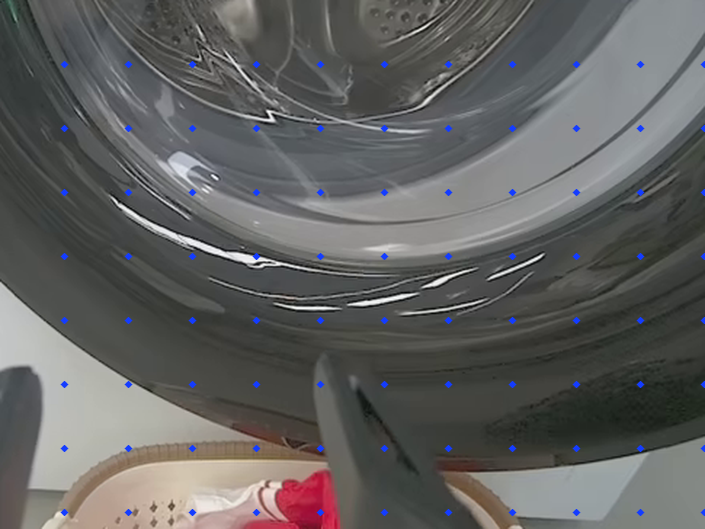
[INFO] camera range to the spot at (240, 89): 36.6 centimetres
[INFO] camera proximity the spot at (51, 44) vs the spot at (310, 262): The spot at (51, 44)
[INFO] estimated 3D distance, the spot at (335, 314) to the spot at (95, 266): 13.0 centimetres
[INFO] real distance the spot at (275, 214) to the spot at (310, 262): 3.2 centimetres
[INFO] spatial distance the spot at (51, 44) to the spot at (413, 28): 17.8 centimetres
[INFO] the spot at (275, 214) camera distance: 38.5 centimetres
